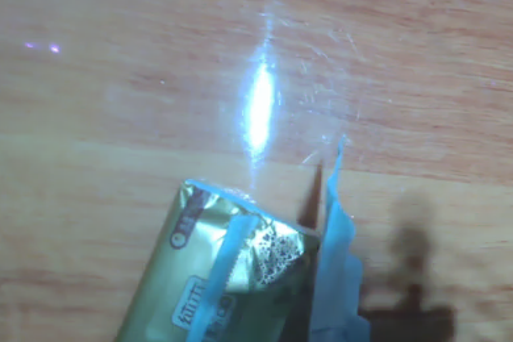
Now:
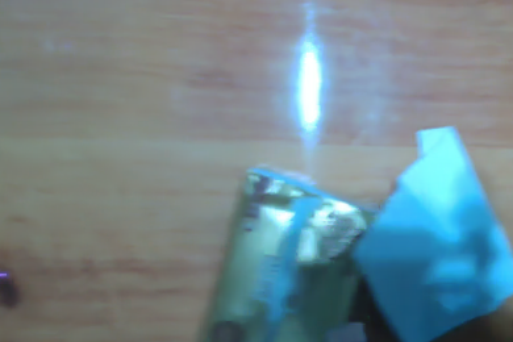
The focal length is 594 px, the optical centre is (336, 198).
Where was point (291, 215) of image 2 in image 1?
[226, 233]
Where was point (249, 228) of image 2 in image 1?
[177, 244]
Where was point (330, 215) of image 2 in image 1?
[268, 236]
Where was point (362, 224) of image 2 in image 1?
[301, 248]
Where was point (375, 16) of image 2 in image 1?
[334, 32]
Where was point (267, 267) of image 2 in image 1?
[193, 289]
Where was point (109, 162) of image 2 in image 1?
[26, 160]
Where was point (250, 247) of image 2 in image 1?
[176, 266]
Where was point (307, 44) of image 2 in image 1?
[261, 55]
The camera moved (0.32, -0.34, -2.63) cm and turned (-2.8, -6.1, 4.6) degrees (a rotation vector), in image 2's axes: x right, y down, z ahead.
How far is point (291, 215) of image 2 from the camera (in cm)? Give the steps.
Match in image 1: (226, 233)
Lens distortion: small
With the camera's turn undone = (226, 233) rotated by (2.8, 6.1, -4.6) degrees = (292, 210)
Shift in y = 210 - 215 = -5 px, too small to triangulate
Depth ~ 35.2 cm
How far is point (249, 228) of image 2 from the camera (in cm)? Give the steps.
Match in image 1: (177, 244)
Lens distortion: small
With the camera's turn undone = (177, 244) rotated by (2.8, 6.1, -4.6) degrees = (246, 224)
Shift in y = 224 - 228 = -4 px, too small to triangulate
Depth ~ 35.4 cm
